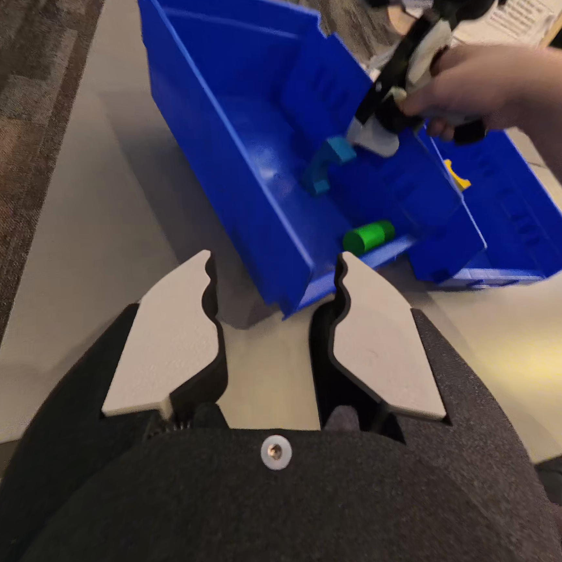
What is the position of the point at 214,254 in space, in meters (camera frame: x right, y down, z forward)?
(-0.069, -0.028, 0.273)

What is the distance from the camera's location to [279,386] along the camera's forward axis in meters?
0.246

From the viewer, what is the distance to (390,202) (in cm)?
30.7

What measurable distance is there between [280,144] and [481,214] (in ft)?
1.240

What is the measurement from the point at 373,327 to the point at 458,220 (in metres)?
0.284

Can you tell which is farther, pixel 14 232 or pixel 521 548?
pixel 14 232

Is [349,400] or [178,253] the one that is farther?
[178,253]

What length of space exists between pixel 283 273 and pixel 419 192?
0.662 ft

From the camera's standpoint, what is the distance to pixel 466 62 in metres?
0.210

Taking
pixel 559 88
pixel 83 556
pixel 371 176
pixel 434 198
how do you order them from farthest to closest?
pixel 371 176 > pixel 434 198 > pixel 559 88 > pixel 83 556

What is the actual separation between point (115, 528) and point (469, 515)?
0.184ft

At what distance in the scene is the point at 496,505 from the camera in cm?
4.9

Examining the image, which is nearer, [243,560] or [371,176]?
[243,560]

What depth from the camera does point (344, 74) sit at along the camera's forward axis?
29.8 cm

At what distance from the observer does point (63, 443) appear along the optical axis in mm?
55

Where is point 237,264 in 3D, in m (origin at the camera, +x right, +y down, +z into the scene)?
(-0.046, -0.018, 0.278)

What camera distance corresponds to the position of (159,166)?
290 mm

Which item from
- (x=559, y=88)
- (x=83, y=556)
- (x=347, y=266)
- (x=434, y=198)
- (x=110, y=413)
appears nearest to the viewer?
(x=83, y=556)

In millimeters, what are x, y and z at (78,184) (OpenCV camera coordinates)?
(-198, -95, 251)

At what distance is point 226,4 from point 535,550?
38.2cm

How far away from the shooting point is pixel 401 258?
1.220ft

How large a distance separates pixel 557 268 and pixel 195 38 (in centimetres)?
54.1

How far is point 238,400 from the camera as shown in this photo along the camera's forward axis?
0.230 m
